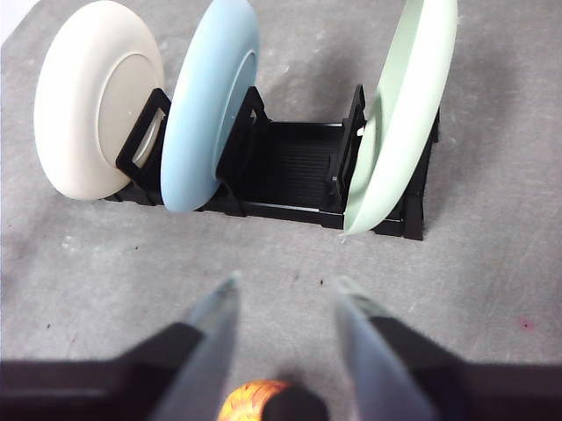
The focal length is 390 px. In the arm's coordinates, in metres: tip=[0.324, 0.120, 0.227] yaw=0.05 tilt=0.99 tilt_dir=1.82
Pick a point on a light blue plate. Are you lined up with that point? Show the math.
Light blue plate: pixel (219, 69)
Where the gripper would land, going straight down: (361, 393)
Error right in the image: about -0.062 m
Error up in the image: about 0.185 m
Image right, in the arm's axes = (cos(yaw), sin(yaw)) = (cos(0.05), sin(0.05)) = (0.999, 0.050)
Image up, in the arm's axes = (-sin(yaw), cos(yaw)) = (-0.050, 0.999)
Move = error right * image right + error up * image up = -0.062 * (0.999, 0.050) + 0.185 * (-0.050, 0.999) = (-0.071, 0.182) m
Goal = tip + move = (0.324, 0.120) + (-0.071, 0.182) = (0.253, 0.302) m
Distance to move = sqrt((-0.071)^2 + 0.182^2) = 0.195 m
Lined up (within 0.02 m)? 0.195 >= 0.02, so no
